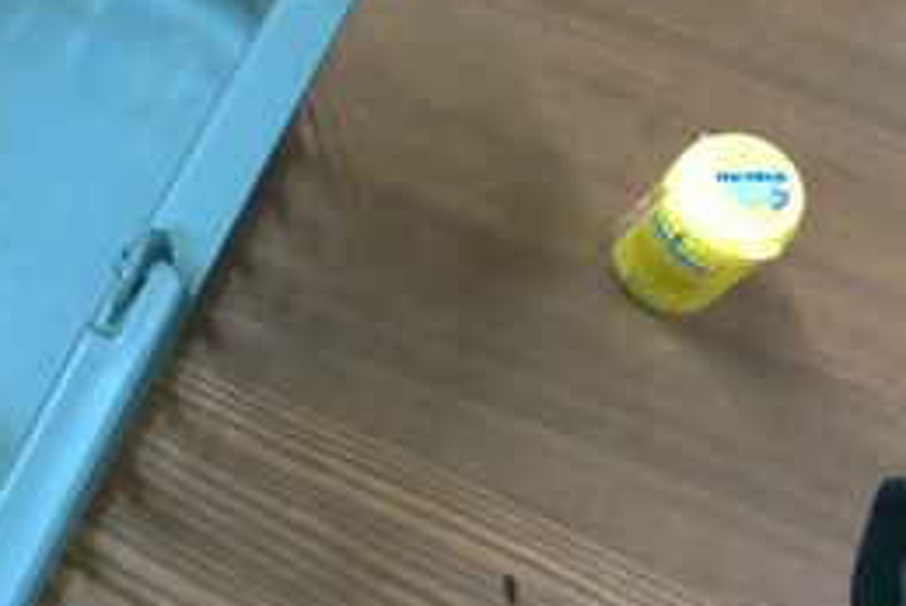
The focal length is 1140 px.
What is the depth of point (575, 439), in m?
0.516
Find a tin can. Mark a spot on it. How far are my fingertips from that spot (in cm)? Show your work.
Where the fingertips would meet: pixel (281, 544), depth ≈ 9.5 cm
Tin can: pixel (715, 222), depth ≈ 47.7 cm
Forward = object depth - fingertip depth = 47.7 - 9.5 = 38.2 cm
Right of the fingertips ≈ 17.9 cm
Down from the fingertips ≈ 0.0 cm
Distance = sqrt(forward^2 + right^2 + down^2) = sqrt(38.2^2 + 17.9^2 + 0.0^2) = 42.2 cm
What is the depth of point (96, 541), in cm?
47.2
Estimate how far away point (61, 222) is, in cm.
50.4
